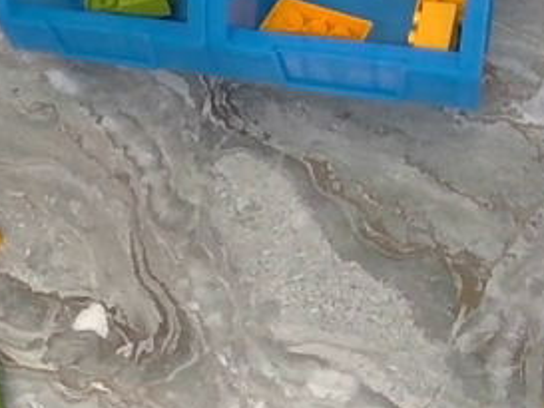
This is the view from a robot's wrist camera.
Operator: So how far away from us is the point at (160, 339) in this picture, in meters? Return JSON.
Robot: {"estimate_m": 0.422}
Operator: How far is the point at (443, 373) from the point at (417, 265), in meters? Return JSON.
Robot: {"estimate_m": 0.056}
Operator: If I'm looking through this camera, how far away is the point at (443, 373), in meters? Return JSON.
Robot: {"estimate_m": 0.394}
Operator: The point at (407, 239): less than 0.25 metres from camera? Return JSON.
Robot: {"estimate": false}
